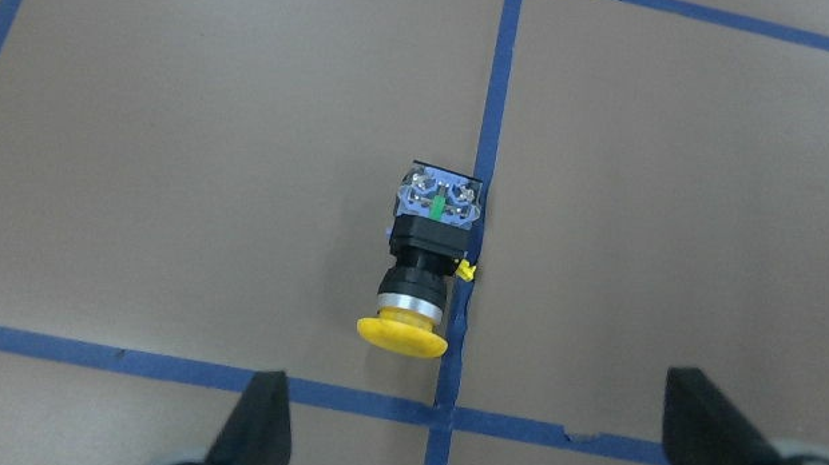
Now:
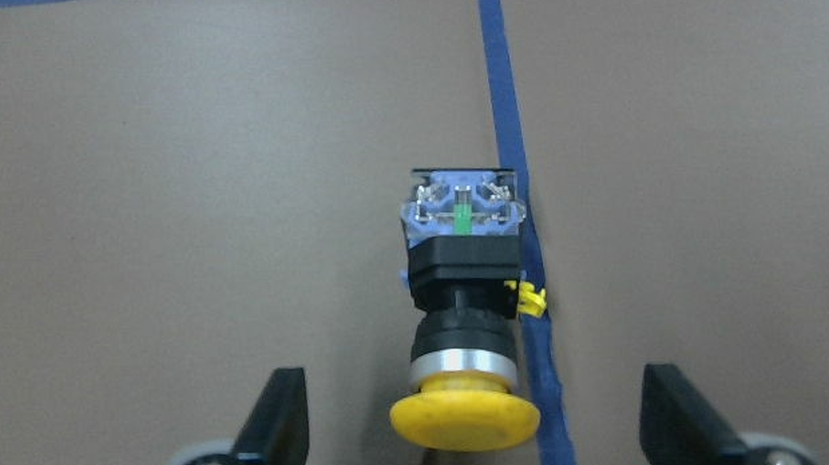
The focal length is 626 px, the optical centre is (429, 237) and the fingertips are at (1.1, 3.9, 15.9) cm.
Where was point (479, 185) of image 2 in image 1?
[455, 185]
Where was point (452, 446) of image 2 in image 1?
[389, 349]
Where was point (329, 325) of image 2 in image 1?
[328, 243]
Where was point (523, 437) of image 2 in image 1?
[433, 356]
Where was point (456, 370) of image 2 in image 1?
[405, 308]
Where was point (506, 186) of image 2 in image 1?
[472, 190]
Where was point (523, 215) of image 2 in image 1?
[477, 216]
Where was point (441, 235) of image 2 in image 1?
[420, 216]
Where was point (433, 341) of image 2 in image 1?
[396, 286]
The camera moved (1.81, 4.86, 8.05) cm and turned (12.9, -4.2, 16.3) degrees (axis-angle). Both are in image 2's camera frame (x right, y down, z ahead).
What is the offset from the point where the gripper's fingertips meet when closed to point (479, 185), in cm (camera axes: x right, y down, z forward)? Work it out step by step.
In image 1: (455, 185)
Lens distortion: small
Corrected for the turn = (455, 185) rotated by (-12.9, 4.2, -16.3) degrees = (505, 313)
Disparity in y = 313 - 185 = 128 px
Pixels from centre = 313 - 237 = 76 px
Depth = (focal length * move down - pixels from centre * move ahead) / disparity = (626 * 4.86 - 76 * 8.05) / 128 = (3042.36 - 611.8) / 128 = 2430.56 / 128 = 19.0 cm
Right of the camera = (x - centre x) * depth / focal length = (479 - 429) * 19.0 / 626 = 1.5 cm
Down from the camera = (y - centre y) * depth / focal length = (185 - 237) * 19.0 / 626 = -1.6 cm
Offset = (right, down, depth) - fingertips = (1.5, -1.6, 19.0) - (1.1, 3.9, 15.9) = (0.4, -5.5, 3.1) cm
Would closing now pinch that exact spot? no
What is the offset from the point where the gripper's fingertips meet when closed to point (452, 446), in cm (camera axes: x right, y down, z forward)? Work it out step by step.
In image 1: (389, 349)
Lens distortion: small
Corrected for the turn = (389, 349) rotated by (-12.9, 4.2, -16.3) degrees = (490, 502)
Disparity in y = 502 - 446 = 56 px
Pixels from centre = 502 - 237 = 265 px
Depth = (focal length * move down - pixels from centre * move ahead) / disparity = (626 * 4.86 - 265 * 8.05) / 56 = (3042.36 - 2133.25) / 56 = 909.11 / 56 = 16.2 cm
Right of the camera = (x - centre x) * depth / focal length = (452 - 429) * 16.2 / 626 = 0.6 cm
Down from the camera = (y - centre y) * depth / focal length = (446 - 237) * 16.2 / 626 = 5.4 cm
Offset = (right, down, depth) - fingertips = (0.6, 5.4, 16.2) - (1.1, 3.9, 15.9) = (-0.5, 1.5, 0.3) cm
Would closing now pinch that exact spot? maybe
